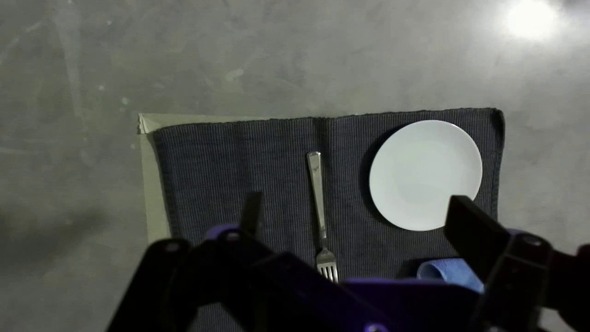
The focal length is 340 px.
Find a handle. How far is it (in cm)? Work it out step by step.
Pixel: (314, 160)
Edges: (313, 151), (320, 245)
Size in pixels = √((320 − 313)² + (245 − 151)²) = 94 px
Real size ≈ 12.1 cm
Depth = focal length × real size ÷ size in pixels = 340 × 12.1 ÷ 94 = 43.8 cm
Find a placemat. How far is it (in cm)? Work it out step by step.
Pixel: (226, 160)
Edges: (328, 118), (336, 256)
Size in pixels = √((336 − 328)² + (256 − 118)²) = 138 px
Real size ≈ 17.8 cm
Depth = focal length × real size ÷ size in pixels = 340 × 17.8 ÷ 138 = 43.9 cm
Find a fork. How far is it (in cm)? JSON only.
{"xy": [324, 258], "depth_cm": 43.2}
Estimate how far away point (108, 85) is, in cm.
38.3
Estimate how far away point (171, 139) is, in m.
0.400
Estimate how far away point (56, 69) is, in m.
0.376
